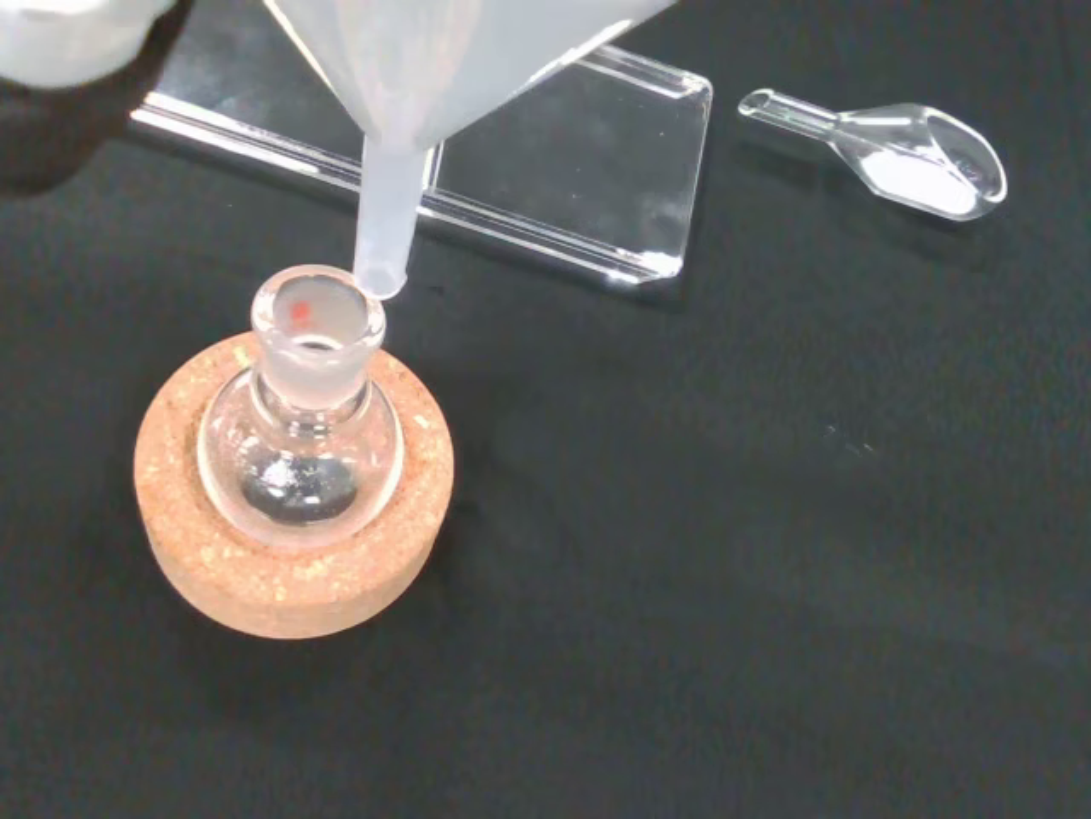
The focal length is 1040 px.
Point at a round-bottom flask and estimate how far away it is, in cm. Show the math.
Pixel: (300, 451)
Edge pixels: (234, 377), (403, 450)
Size in the image = √((403 − 234)² + (450 − 377)²) = 184 px
Physical size ≈ 4.5 cm
Distance from the camera = focal length × physical size ÷ size in the image = 1040 × 4.5 ÷ 184 = 25.4 cm
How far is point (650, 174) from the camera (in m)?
0.372
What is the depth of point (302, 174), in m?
0.338
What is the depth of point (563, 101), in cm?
37.8
